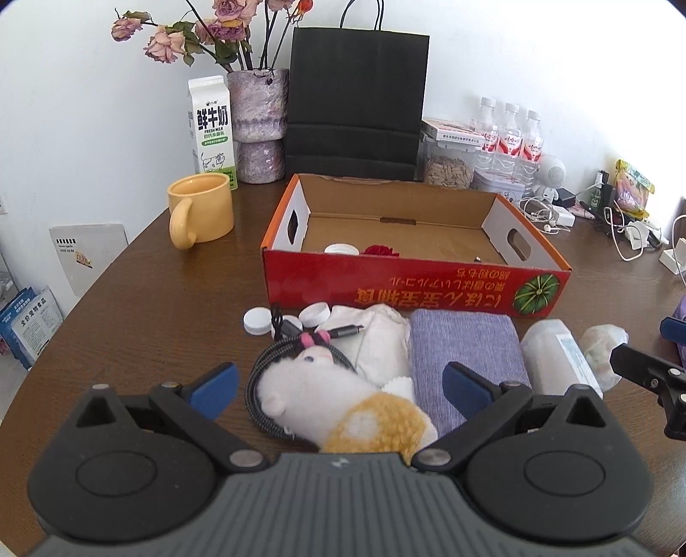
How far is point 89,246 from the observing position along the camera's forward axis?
844 millimetres

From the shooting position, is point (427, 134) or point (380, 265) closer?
point (380, 265)

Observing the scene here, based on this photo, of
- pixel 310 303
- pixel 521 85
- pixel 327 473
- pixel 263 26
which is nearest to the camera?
pixel 327 473

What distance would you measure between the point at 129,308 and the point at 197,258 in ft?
0.38

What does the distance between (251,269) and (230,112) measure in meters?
0.34

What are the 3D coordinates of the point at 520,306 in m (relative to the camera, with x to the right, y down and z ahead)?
(0.197, 0.022, 0.312)

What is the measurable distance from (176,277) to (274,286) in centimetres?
14.9

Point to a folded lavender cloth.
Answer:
(465, 347)

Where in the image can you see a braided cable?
[255, 381]

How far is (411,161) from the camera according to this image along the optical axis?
574mm

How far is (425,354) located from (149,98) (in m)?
0.83

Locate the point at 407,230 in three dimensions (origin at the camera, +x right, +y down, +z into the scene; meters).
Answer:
(0.101, -0.086, 0.476)

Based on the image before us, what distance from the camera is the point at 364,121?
0.54m

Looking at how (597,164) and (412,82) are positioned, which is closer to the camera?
(412,82)

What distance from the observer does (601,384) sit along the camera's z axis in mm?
218

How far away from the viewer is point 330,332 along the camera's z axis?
262 mm

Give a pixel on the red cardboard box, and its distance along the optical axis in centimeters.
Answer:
(412, 283), 29.4 centimeters

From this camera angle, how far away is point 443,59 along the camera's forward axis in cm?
53.5

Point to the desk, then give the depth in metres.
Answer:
[142,326], 0.286 metres

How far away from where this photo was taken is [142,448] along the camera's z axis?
0.05 metres

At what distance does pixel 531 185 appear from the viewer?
0.65 metres
